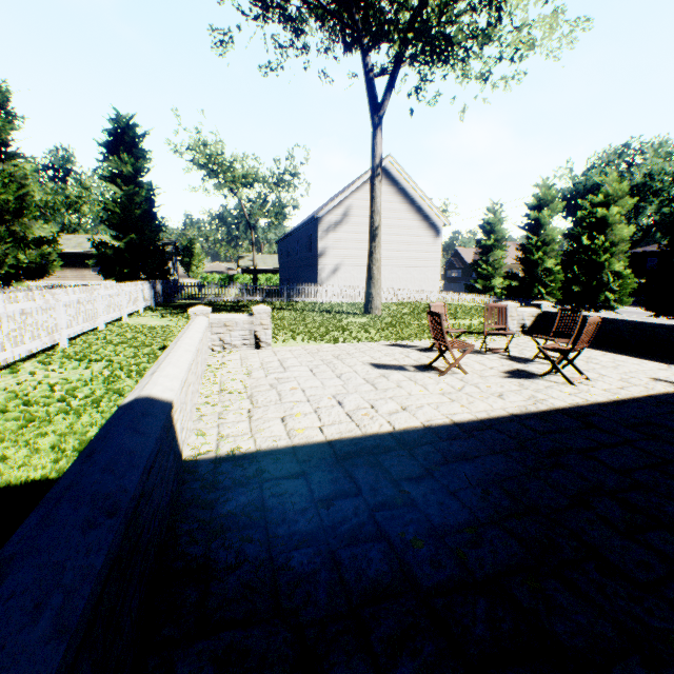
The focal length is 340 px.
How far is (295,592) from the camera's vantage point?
187 centimetres

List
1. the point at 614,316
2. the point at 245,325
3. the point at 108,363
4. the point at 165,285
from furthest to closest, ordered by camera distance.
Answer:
the point at 165,285 → the point at 614,316 → the point at 245,325 → the point at 108,363

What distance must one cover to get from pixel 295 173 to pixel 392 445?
45.5m

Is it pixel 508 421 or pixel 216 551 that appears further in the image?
pixel 508 421

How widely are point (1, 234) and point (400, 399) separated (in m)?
25.5

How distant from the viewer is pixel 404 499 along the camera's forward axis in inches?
105

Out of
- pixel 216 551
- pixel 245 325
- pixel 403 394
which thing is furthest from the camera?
pixel 245 325

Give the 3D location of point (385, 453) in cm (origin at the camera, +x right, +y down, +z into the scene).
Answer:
(49, 116, 336)

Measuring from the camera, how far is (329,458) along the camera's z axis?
325 centimetres

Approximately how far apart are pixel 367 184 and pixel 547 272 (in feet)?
56.3

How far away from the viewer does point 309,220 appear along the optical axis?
2481 cm

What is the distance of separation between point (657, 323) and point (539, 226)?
83.0 ft

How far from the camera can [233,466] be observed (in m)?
3.08

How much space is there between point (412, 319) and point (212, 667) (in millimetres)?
13469

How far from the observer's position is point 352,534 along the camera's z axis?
7.54 feet

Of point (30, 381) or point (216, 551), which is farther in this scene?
point (30, 381)

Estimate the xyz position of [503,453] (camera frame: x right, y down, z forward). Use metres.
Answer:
(1.68, 1.17, 3.38)

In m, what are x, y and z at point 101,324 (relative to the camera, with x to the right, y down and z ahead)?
(-7.36, -0.38, 10.53)

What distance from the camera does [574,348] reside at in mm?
5574

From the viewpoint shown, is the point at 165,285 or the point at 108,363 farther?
the point at 165,285

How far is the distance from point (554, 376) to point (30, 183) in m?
29.2

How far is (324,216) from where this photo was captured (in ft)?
78.3

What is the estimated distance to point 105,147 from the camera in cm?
2173
